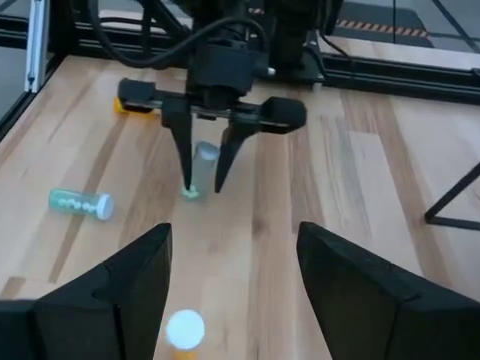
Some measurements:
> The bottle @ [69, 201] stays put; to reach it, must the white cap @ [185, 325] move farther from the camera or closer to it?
farther
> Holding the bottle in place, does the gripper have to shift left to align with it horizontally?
yes
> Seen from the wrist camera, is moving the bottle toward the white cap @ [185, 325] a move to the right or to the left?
right
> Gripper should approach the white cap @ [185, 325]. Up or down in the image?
down
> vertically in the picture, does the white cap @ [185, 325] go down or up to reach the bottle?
up
